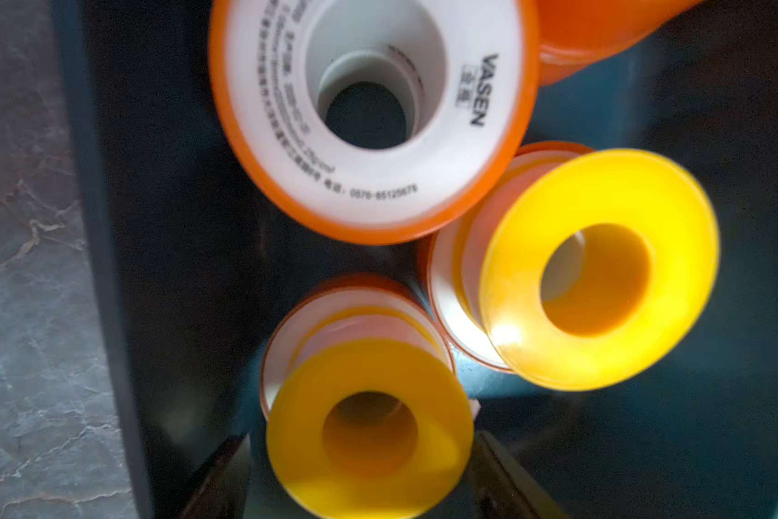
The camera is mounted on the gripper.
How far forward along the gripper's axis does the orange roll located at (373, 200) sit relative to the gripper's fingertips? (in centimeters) 0.8 centimeters
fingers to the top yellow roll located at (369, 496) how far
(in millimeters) 12 millimeters
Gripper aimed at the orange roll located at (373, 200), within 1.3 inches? Nope
